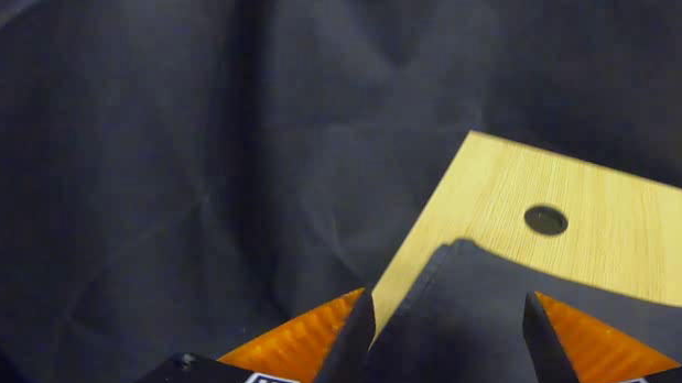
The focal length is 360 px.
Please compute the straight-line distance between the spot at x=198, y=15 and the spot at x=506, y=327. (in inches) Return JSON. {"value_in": 19}
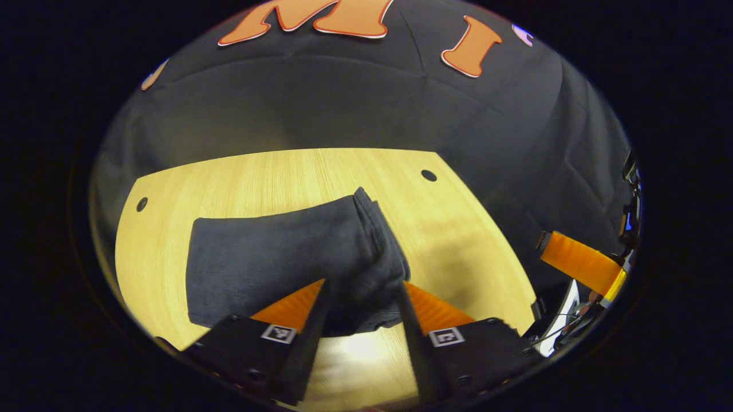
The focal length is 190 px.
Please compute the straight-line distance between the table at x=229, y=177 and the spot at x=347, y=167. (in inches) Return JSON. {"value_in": 12}
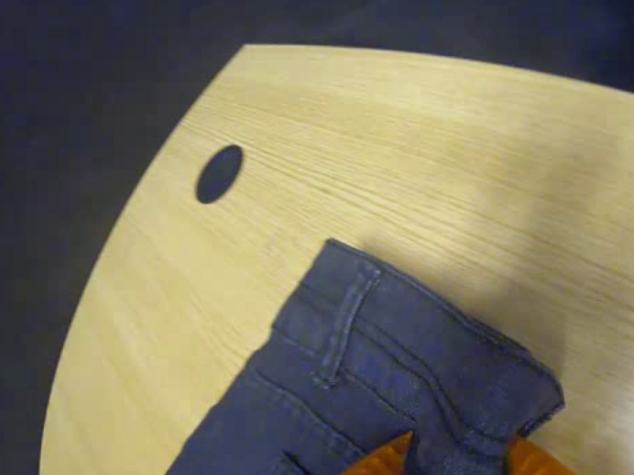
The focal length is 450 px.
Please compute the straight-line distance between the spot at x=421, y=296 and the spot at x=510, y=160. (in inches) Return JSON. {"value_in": 4}
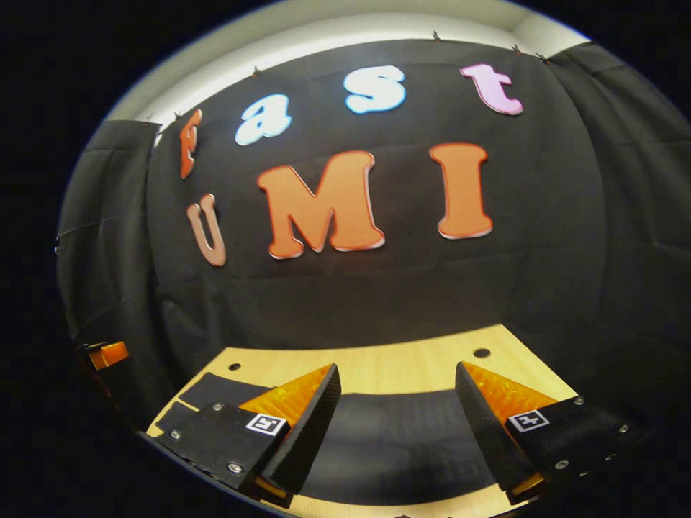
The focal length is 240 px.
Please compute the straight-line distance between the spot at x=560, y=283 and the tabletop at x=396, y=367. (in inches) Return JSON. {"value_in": 26}
